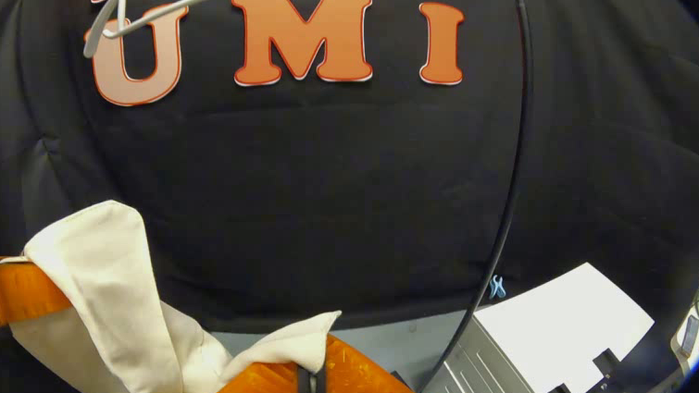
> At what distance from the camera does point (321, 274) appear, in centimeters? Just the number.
108
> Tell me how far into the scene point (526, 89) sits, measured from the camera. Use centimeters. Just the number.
36
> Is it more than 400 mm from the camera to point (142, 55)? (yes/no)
yes
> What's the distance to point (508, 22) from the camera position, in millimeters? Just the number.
782
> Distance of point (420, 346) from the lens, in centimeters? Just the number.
110
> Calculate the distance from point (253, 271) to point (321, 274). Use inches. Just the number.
10
